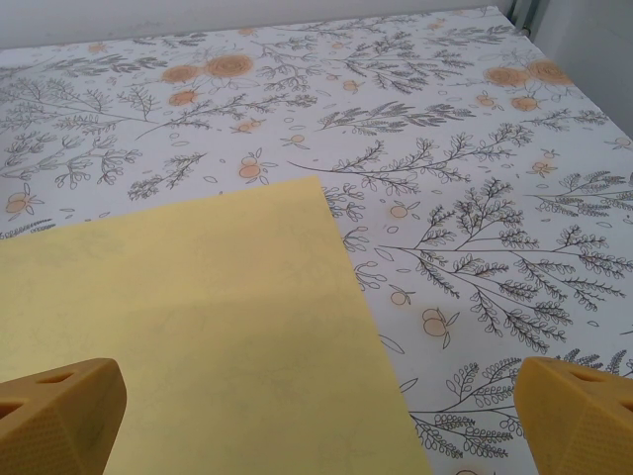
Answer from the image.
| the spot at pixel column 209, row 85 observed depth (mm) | 306 |
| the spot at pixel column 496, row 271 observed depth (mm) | 188 |
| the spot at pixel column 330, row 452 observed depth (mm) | 141 |
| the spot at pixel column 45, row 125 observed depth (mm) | 279 |
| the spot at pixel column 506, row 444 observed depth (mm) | 140 |
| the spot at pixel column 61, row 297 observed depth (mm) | 187 |
